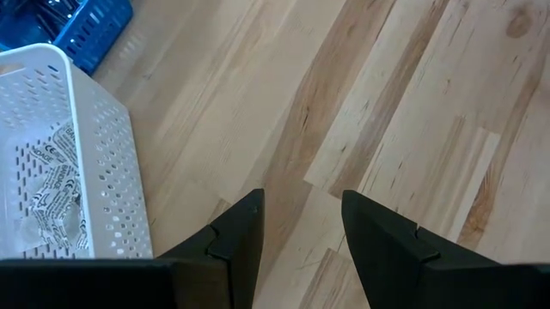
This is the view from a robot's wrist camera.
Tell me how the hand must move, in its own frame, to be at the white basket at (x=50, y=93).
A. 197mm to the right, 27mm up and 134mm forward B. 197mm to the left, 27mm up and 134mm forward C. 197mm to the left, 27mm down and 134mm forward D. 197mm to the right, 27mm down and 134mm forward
B
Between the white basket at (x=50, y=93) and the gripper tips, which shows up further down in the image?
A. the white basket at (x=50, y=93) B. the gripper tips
B
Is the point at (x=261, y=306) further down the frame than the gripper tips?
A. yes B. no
A
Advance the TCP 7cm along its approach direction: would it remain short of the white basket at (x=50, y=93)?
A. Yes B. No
A
